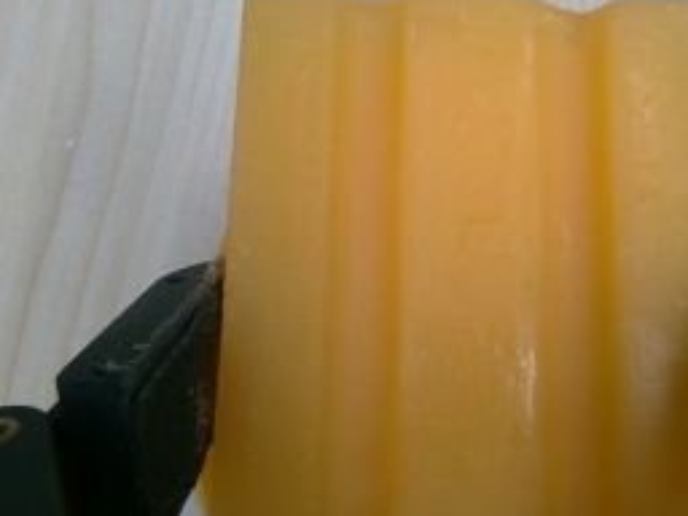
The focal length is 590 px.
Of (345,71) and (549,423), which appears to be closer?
(549,423)

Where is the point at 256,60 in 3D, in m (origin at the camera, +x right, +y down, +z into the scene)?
(-0.012, -0.027, 0.082)

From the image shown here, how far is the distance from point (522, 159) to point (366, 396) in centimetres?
4.2

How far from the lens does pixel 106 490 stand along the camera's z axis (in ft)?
0.224

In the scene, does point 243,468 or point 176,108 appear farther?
point 176,108

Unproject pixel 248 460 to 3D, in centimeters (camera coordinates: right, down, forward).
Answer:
(-1.2, 2.5, 7.4)

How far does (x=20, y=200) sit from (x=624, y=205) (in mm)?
174

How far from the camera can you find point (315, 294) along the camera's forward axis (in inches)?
2.90

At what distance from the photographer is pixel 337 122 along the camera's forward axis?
0.076m

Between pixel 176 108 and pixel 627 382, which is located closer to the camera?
pixel 627 382

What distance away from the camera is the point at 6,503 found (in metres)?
0.056

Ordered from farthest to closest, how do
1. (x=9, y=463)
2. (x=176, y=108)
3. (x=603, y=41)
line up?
(x=176, y=108)
(x=603, y=41)
(x=9, y=463)

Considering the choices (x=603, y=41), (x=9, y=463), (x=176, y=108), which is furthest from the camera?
(x=176, y=108)

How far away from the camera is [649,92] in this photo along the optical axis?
8.4 centimetres

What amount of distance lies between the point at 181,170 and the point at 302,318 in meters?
0.121

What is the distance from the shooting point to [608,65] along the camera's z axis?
8.5 centimetres

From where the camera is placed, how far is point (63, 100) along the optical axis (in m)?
0.188

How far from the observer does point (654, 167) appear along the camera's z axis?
8.1 cm

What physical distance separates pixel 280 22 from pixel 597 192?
0.053 meters

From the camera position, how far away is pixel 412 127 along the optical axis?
0.074 meters

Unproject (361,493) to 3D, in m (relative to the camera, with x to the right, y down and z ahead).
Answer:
(0.002, 0.028, 0.070)

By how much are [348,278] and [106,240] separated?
12.9 centimetres

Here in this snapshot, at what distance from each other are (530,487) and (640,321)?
24 millimetres
